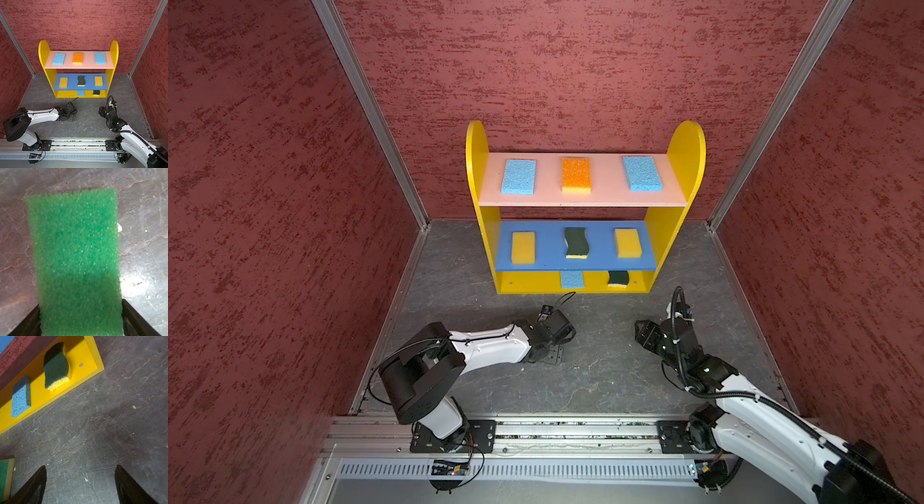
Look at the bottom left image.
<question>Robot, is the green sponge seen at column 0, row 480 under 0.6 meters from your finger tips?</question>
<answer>Yes</answer>
